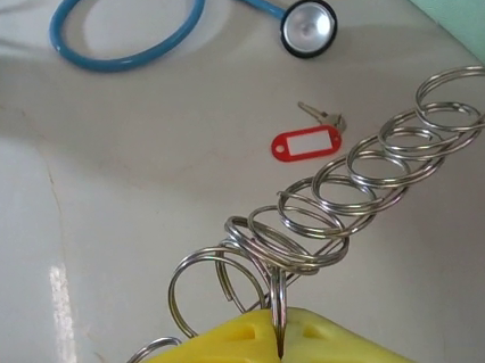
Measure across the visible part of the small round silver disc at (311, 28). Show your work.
True size ≈ 4.3 cm
Endpoints: (281, 28), (336, 28)
Size in the image = 336 - 281 = 55 px
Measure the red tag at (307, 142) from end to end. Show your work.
True size ≈ 4.8 cm
Endpoints: (272, 150), (340, 136)
Size in the image = √((340 - 272)² + (150 - 136)²) = 69 px
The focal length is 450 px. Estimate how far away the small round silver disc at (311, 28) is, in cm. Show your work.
Distance = focal length · true size / size in the image = 450 · 4.3 / 55 = 35.2 cm
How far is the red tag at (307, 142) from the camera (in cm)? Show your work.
Distance = focal length · true size / size in the image = 450 · 4.8 / 69 = 31.3 cm
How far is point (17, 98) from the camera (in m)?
0.334
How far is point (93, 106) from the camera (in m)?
0.330
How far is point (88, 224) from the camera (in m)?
0.288
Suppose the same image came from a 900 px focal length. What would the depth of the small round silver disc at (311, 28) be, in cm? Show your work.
Distance = focal length · true size / size in the image = 900 · 4.3 / 55 = 70.4 cm
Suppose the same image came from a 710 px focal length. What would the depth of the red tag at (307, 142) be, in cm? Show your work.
Distance = focal length · true size / size in the image = 710 · 4.8 / 69 = 49.4 cm
